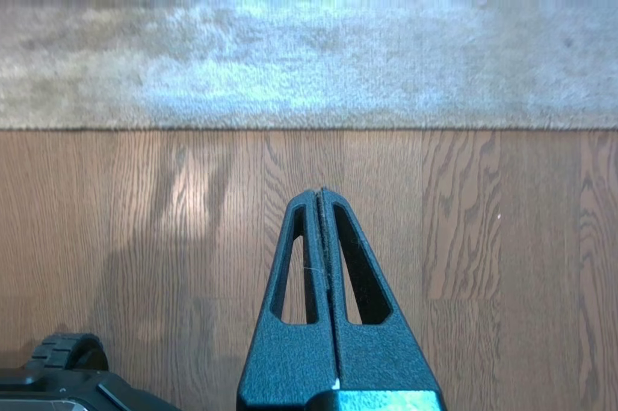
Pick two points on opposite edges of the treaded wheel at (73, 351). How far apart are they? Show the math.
True size ≈ 9.5 cm
Edge pixels: (33, 350), (104, 352)
Size in pixels = sqrt((104 - 33)^2 + (352 - 350)^2) = 71 px
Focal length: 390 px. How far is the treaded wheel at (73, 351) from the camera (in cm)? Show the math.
Depth = focal length * true size / size in pixels = 390 * 9.5 / 71 = 52.2 cm
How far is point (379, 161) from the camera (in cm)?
60.8
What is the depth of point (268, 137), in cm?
61.3
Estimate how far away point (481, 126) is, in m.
0.602
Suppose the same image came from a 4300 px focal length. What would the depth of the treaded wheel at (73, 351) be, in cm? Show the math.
Depth = focal length * true size / size in pixels = 4300 * 9.5 / 71 = 575.4 cm
